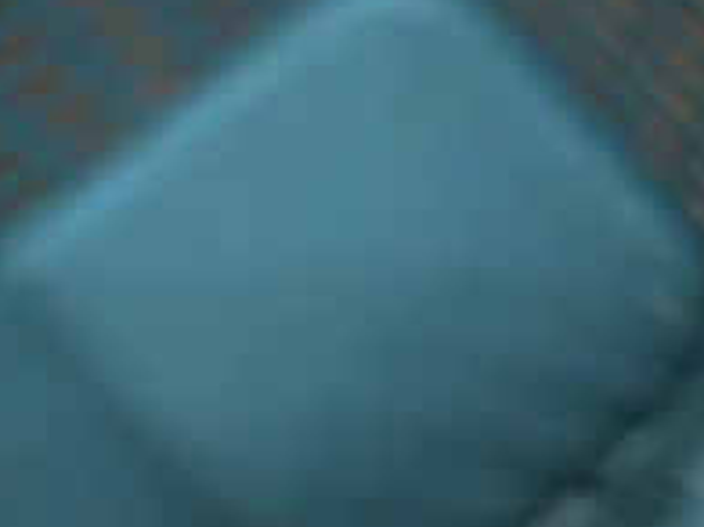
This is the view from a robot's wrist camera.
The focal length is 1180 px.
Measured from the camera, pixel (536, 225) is 18.9 inches away.
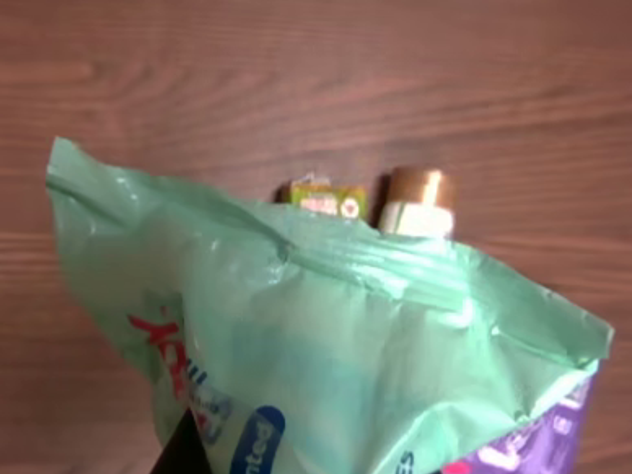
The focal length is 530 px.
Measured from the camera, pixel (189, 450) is 2.8 inches away.
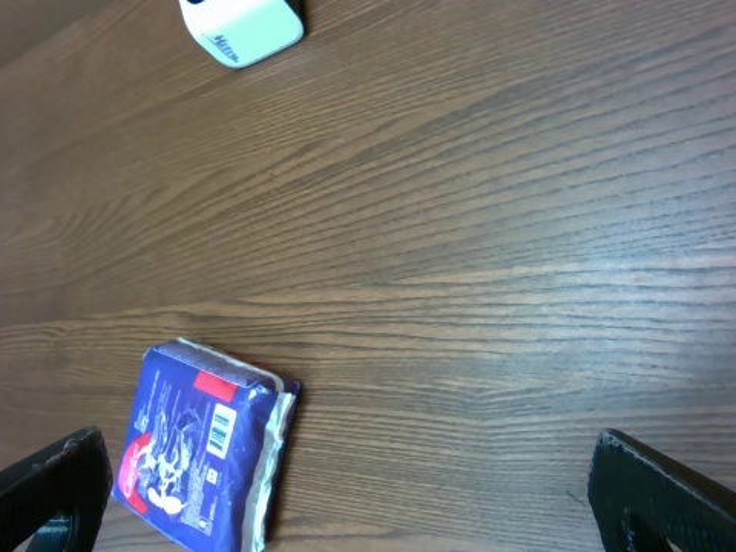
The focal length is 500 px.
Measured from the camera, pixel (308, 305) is 14.9 inches away.
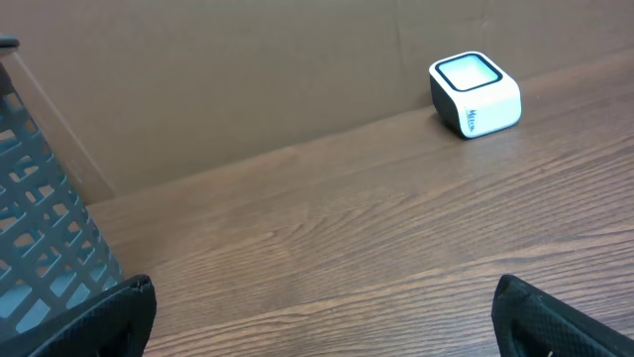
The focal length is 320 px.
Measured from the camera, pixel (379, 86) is 23.5 inches away.
